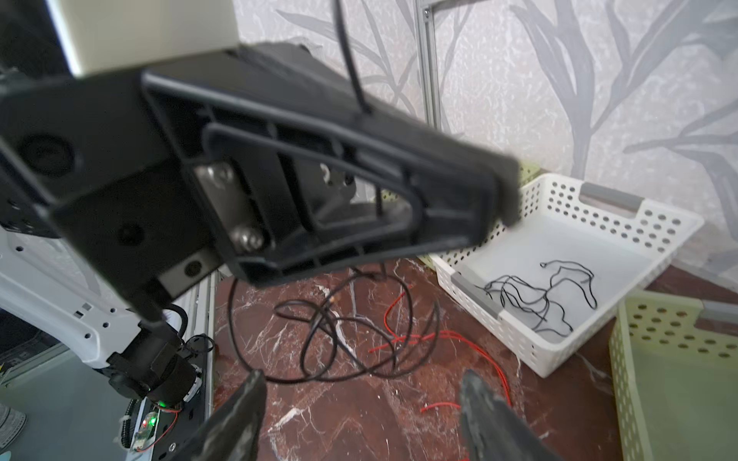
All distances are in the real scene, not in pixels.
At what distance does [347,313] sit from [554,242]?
15.46 inches

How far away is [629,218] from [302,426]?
1.870 ft

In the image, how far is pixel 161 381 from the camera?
370mm

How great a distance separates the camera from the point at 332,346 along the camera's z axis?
439mm

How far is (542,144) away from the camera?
1.795 feet

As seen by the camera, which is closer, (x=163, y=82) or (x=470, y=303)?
(x=163, y=82)

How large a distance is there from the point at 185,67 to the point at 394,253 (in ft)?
0.21

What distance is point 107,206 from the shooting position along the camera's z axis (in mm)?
63

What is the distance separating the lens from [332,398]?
376mm

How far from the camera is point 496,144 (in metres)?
0.64

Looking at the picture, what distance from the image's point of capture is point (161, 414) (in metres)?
0.41

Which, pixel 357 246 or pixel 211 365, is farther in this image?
pixel 211 365

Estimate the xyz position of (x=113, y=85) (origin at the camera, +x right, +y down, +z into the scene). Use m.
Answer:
(-0.056, -0.030, 0.055)

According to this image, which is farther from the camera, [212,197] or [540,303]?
[540,303]

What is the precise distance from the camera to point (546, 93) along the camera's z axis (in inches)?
19.63

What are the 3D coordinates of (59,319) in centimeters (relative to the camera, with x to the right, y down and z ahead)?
(-35.7, 9.6, 28.4)

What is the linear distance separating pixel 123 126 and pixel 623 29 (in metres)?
0.57

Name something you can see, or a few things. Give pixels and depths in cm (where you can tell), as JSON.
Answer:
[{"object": "red cable", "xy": [458, 336]}, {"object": "white basket", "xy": [560, 208], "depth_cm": 50.5}, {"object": "black cable", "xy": [350, 75]}]
